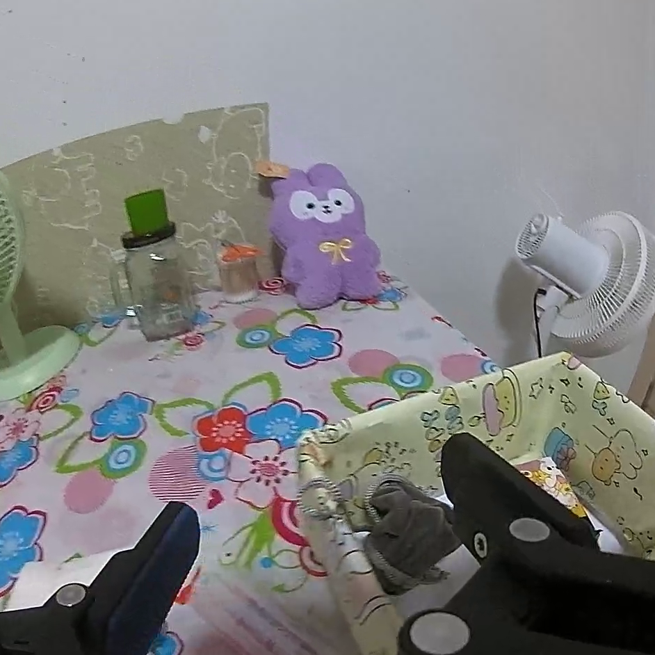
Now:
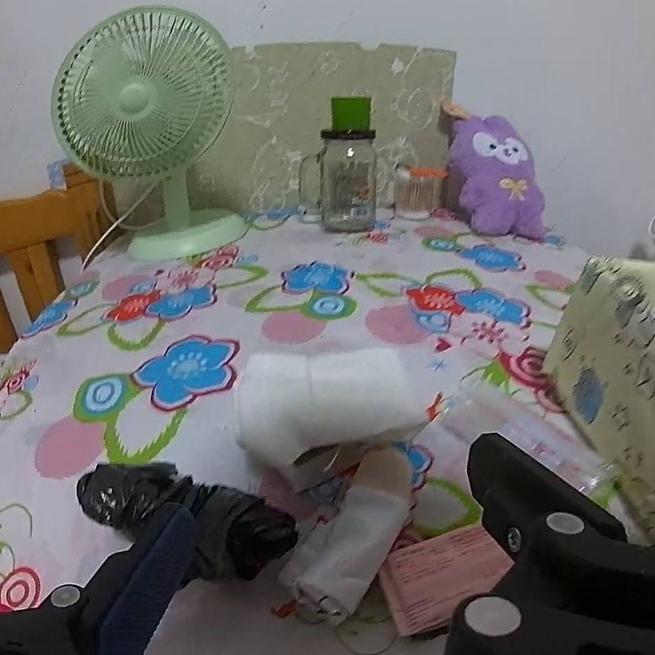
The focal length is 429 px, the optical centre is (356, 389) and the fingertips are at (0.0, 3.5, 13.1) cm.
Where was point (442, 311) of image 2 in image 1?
[224, 449]
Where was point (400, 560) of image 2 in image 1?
out of view
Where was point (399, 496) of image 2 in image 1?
out of view
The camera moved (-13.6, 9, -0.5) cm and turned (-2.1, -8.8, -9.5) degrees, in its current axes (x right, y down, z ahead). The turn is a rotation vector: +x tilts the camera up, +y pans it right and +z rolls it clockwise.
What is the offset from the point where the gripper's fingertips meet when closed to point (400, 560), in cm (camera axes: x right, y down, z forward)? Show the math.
In image 1: out of view, so can't triangulate
Depth ≈ 17.5 cm
Right of the camera ≈ 1.9 cm
Down from the camera ≈ 7.4 cm
From the fingertips = (right, down, depth) - fingertips = (1.9, 7.4, 17.5) - (0.0, 3.5, 13.1) = (1.9, 3.9, 4.4) cm
Between the fingers? no
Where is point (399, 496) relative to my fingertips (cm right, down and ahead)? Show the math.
In image 1: out of view, so can't triangulate
Depth ≈ 19.1 cm
Right of the camera ≈ 2.0 cm
Down from the camera ≈ 4.9 cm
From the fingertips = (right, down, depth) - fingertips = (2.0, 4.9, 19.1) - (0.0, 3.5, 13.1) = (2.0, 1.4, 6.0) cm
Between the fingers? no
